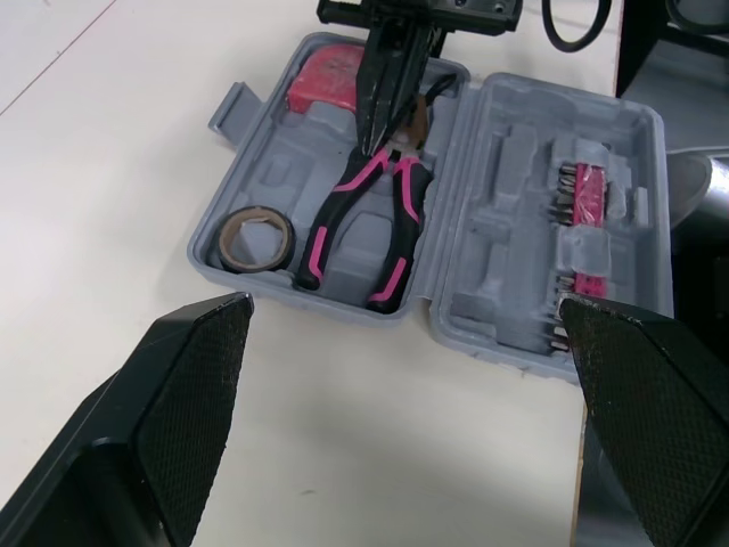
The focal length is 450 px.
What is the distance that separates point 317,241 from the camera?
232mm

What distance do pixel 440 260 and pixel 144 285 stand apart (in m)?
0.158

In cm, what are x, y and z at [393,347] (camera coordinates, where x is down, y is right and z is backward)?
(3.8, 1.3, -22.5)

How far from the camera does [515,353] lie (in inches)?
8.30

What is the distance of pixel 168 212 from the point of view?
0.845 feet

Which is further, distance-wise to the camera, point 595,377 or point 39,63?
point 39,63

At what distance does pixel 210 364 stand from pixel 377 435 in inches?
5.78

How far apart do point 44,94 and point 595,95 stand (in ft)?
1.243

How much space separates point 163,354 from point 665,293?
0.255 meters

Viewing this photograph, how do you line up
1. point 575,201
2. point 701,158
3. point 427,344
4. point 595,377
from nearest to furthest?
point 595,377 → point 427,344 → point 575,201 → point 701,158

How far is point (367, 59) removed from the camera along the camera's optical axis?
0.826 feet

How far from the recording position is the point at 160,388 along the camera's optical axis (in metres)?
0.061

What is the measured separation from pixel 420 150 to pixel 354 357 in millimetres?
135

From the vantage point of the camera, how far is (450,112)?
0.958 feet

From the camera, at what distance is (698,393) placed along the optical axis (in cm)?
6.1

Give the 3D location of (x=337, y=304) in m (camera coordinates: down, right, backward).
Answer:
(0.016, -0.014, -0.218)

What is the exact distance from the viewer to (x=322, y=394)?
8.39 inches

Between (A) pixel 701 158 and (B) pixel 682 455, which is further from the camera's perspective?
(A) pixel 701 158

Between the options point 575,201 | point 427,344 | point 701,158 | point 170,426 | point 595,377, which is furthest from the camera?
point 701,158

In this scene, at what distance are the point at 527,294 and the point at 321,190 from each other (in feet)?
0.418

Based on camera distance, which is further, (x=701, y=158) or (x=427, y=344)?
(x=701, y=158)

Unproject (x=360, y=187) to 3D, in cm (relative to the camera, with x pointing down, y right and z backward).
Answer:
(-4.8, -0.4, -25.4)

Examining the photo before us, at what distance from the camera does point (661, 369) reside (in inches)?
2.70
